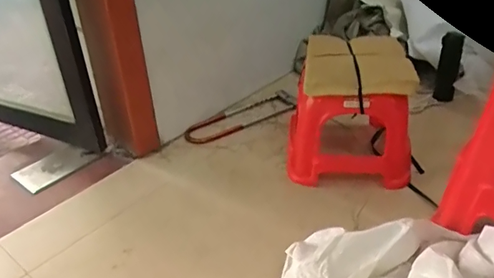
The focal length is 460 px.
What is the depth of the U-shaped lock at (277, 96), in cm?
142.9
